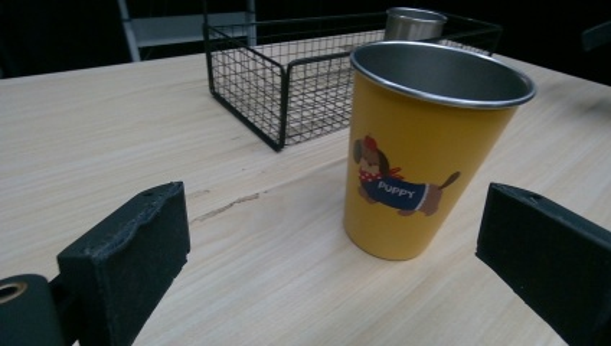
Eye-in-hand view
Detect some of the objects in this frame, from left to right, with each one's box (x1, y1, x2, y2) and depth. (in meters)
1. yellow metal cup: [344, 42, 535, 260], 0.126 m
2. silver metal cup: [385, 7, 447, 40], 0.379 m

